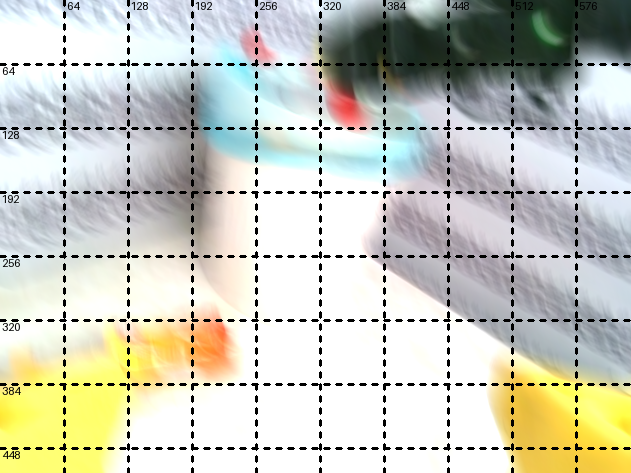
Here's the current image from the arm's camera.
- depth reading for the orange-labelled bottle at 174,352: 40.1 cm.
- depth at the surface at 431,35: 30.8 cm.
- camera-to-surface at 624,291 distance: 59.8 cm.
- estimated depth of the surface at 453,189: 70.8 cm.
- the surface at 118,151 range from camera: 53.9 cm.
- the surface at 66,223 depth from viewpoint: 52.9 cm.
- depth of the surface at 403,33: 30.8 cm.
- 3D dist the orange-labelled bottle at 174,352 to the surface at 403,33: 36.7 cm.
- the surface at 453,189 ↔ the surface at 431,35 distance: 43.9 cm.
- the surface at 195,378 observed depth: 44.5 cm.
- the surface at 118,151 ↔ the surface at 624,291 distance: 78.7 cm.
